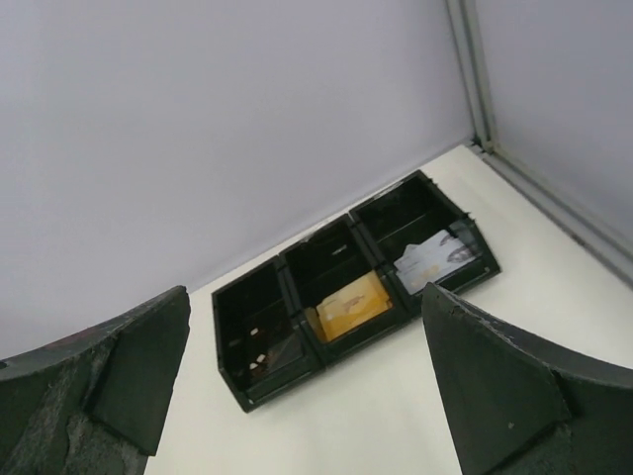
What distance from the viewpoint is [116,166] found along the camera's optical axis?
23.33 inches

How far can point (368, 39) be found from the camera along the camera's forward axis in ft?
1.85

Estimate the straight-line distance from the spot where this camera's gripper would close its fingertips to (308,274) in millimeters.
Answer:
459

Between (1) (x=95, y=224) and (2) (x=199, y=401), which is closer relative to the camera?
(2) (x=199, y=401)

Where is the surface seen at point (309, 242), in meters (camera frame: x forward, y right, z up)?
(0.575, -0.011, -0.003)

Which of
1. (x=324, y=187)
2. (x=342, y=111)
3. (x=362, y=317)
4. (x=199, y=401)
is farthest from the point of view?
(x=324, y=187)

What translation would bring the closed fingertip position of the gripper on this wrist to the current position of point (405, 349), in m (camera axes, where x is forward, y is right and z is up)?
(0.327, 0.113, -0.114)

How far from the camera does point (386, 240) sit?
604 mm

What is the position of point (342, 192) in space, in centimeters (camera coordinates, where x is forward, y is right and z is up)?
(71.8, 4.9, 8.9)

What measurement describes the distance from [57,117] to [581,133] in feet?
2.23

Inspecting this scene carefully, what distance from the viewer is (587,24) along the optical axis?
369 millimetres

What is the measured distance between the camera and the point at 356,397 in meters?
0.46

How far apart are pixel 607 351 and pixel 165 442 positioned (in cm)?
55.6

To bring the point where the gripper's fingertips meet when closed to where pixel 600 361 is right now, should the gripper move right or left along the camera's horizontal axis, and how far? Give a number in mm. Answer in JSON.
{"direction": "right", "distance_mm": 64}

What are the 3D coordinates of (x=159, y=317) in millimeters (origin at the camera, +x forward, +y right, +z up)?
(117, -48, -23)

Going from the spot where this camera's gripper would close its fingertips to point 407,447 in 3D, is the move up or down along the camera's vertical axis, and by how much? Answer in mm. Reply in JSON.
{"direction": "down", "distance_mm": 196}

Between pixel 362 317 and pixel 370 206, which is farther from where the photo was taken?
pixel 370 206

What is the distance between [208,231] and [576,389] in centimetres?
68.3

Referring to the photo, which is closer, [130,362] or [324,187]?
[130,362]

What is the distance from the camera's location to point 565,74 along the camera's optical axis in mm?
430

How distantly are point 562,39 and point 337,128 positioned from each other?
325mm

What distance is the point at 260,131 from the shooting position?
612 millimetres

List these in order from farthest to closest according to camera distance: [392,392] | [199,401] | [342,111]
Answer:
1. [342,111]
2. [199,401]
3. [392,392]

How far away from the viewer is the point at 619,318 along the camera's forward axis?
1.290 feet

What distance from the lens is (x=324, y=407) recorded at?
0.47m

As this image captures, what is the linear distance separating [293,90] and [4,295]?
0.62 meters

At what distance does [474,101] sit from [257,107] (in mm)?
361
